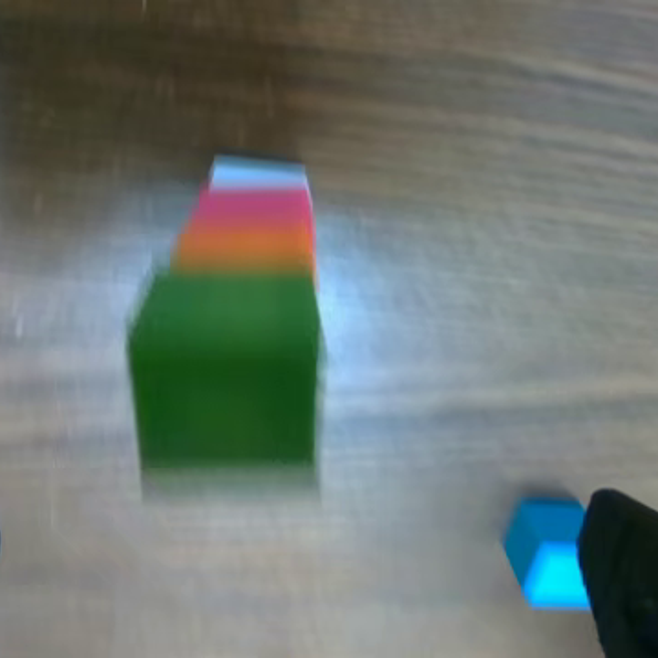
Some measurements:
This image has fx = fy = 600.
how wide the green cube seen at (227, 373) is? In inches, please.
1.0 inches
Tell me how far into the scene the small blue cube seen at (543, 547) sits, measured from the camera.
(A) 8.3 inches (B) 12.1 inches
A
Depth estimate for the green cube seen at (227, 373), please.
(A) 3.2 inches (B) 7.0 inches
A
